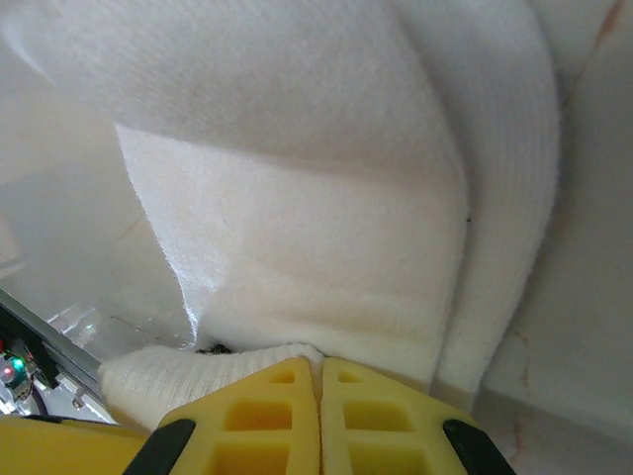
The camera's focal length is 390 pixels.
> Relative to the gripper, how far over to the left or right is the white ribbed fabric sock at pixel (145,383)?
1.8 inches to the left
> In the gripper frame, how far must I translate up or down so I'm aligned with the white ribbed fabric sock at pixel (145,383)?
0.4 inches down
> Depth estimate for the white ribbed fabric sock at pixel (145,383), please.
approx. 4.1 inches
